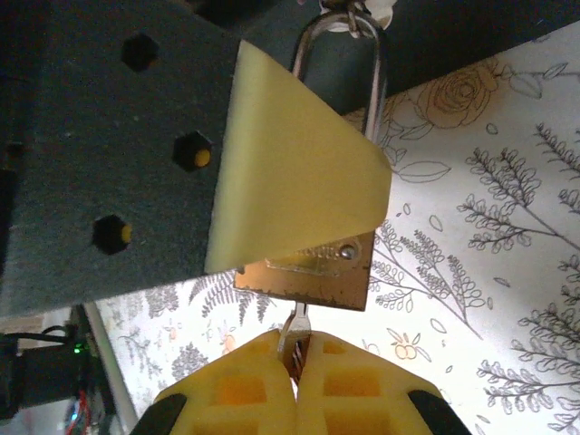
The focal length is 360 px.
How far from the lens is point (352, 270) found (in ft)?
0.272

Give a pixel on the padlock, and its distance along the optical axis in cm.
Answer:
(313,281), 8.2 cm

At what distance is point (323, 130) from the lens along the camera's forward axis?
0.060 metres

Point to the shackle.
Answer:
(373, 82)

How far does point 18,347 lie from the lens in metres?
0.409

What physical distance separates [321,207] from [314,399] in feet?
0.109

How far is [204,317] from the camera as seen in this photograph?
0.244 m

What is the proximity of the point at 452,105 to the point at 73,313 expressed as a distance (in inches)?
19.60

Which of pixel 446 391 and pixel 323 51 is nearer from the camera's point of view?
pixel 446 391

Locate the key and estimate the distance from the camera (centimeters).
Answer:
(293, 329), 8.5 centimeters

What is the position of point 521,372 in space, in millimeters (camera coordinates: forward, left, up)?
(106, -70, -47)

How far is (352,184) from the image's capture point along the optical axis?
69 millimetres

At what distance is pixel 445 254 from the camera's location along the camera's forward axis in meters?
0.126

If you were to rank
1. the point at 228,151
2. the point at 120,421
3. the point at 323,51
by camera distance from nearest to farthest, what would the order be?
the point at 228,151
the point at 323,51
the point at 120,421

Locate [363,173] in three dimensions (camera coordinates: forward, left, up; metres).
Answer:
(0.071, -0.014, 0.009)

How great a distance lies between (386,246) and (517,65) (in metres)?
0.077

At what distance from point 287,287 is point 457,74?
0.104m

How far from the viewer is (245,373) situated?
0.232 ft

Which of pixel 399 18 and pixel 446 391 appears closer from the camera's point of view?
pixel 446 391

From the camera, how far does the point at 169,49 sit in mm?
47
